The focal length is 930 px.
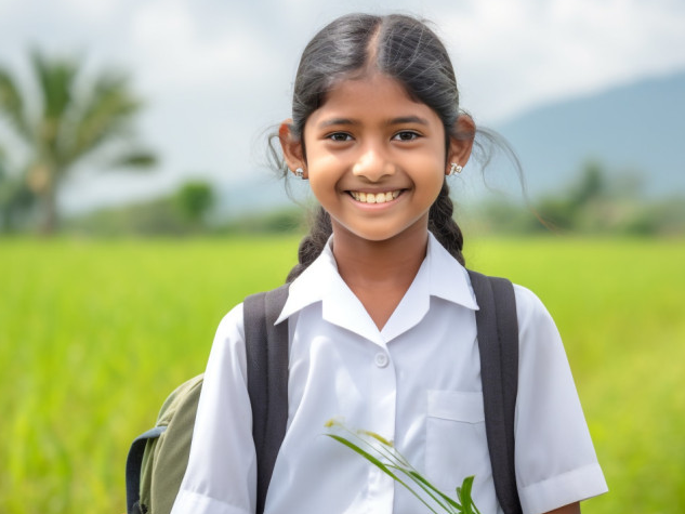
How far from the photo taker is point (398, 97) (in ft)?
4.43

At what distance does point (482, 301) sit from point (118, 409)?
246cm

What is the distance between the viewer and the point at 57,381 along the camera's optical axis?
3.92m

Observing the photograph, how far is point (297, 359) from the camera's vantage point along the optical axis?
4.51 feet

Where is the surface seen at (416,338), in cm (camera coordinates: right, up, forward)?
(11, -12, 137)

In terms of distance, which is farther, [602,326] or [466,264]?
[602,326]

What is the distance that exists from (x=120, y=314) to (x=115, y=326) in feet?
1.59

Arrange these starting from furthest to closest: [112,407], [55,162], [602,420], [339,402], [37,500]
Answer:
1. [55,162]
2. [602,420]
3. [112,407]
4. [37,500]
5. [339,402]

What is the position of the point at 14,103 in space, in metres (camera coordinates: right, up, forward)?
(-10.79, 5.06, 30.97)

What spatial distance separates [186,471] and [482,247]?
0.68m

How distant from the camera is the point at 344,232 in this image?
1.44 metres

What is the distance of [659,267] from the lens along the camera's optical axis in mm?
16230

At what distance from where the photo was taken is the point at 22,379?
3.99m

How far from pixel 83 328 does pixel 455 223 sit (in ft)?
13.1

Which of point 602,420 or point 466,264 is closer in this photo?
point 466,264

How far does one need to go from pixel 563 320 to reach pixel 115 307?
13.6 feet

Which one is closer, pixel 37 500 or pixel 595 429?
pixel 37 500

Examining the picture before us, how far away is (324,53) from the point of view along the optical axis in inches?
55.3

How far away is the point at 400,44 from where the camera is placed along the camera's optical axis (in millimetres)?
1379

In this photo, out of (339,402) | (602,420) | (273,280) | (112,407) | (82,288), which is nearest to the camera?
(339,402)

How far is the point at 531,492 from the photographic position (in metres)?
1.35

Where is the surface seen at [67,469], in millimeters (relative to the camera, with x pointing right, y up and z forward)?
(-859, -663, 2919)

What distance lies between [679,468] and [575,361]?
9.70 feet
